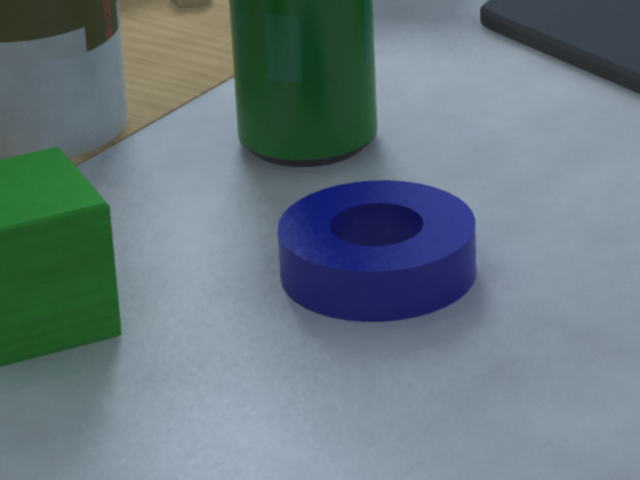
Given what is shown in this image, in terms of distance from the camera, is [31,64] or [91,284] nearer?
[91,284]

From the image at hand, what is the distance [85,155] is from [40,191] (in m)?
0.137

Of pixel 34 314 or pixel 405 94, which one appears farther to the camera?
pixel 405 94

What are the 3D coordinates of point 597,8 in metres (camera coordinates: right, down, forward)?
(0.115, -0.096, 1.033)

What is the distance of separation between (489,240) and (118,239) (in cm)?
13.1

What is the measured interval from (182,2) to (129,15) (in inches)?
0.93

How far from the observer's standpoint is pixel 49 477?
75.1 centimetres

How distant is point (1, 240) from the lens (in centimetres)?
79.1

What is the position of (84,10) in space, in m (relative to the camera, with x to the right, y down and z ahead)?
(-0.087, -0.085, 0.926)

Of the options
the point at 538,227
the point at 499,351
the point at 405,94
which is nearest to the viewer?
the point at 499,351

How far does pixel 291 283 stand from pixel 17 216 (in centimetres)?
9.9

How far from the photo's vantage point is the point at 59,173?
822mm

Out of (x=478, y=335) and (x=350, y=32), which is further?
(x=350, y=32)

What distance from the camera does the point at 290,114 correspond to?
0.917m

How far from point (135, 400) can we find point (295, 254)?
80 millimetres

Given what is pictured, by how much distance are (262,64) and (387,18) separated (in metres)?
0.153

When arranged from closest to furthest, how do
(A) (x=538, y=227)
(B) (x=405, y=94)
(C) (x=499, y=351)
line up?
(C) (x=499, y=351) < (A) (x=538, y=227) < (B) (x=405, y=94)

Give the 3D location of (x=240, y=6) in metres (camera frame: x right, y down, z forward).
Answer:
(-0.029, -0.085, 0.909)

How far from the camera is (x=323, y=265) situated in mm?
822

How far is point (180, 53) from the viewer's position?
40.52 inches

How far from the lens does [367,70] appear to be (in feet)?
3.033

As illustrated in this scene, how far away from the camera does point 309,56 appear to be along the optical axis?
0.906 meters

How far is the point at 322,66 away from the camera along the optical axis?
2.982 feet
